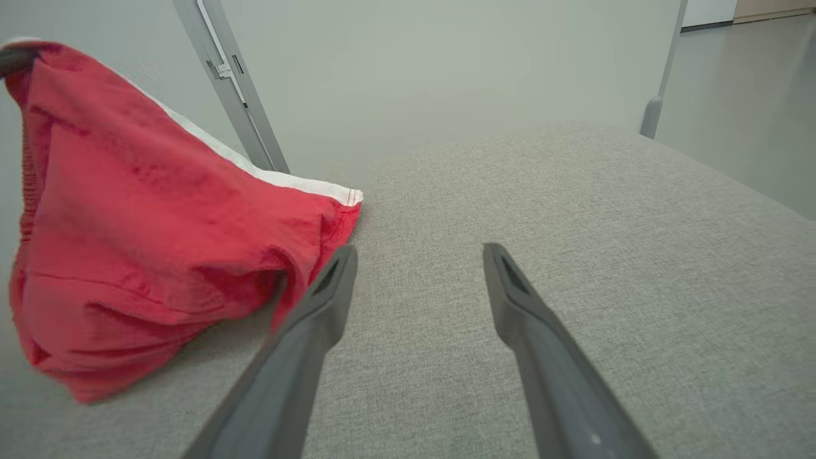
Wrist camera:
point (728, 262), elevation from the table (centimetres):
0.0
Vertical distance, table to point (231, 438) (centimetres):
11.7
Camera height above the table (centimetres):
17.2
